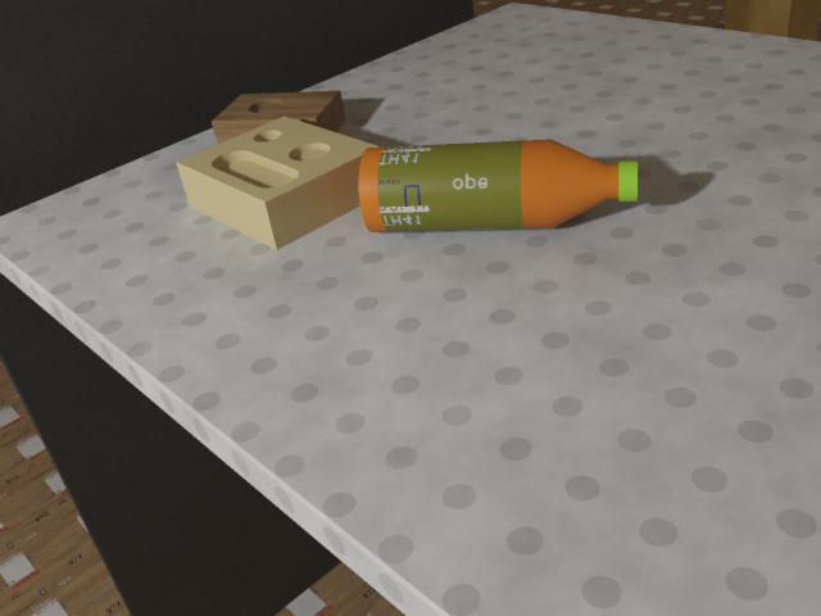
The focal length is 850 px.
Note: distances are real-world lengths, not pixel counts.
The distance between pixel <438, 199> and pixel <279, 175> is 16.5cm.
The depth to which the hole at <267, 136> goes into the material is 0.9cm.
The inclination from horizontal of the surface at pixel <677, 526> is 0 deg.
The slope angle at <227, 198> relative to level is 90 deg.
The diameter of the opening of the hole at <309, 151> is 3.7cm.
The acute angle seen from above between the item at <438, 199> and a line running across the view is 11 deg.
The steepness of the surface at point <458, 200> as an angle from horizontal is 81 deg.
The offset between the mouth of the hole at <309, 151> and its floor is 0.6cm.
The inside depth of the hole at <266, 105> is 0.6cm.
